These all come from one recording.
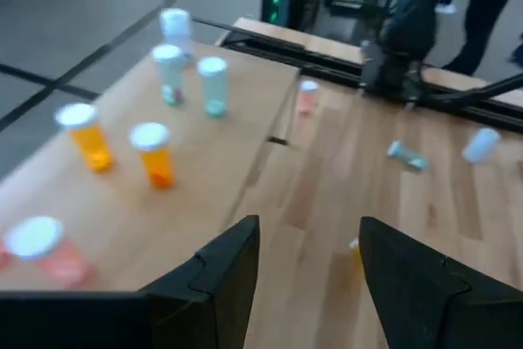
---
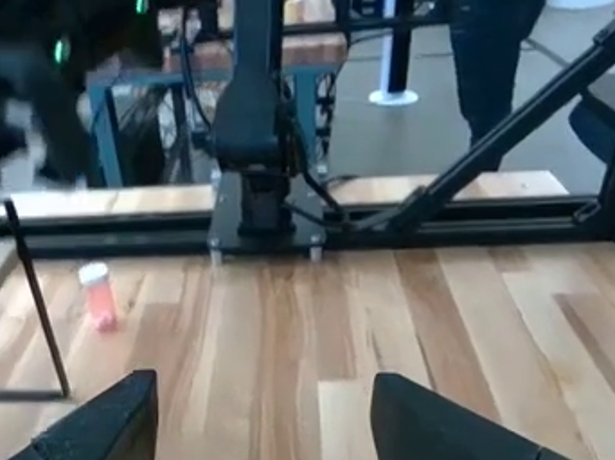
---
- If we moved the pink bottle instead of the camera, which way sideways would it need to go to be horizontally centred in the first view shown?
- Right.
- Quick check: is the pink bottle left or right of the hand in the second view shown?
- Left.
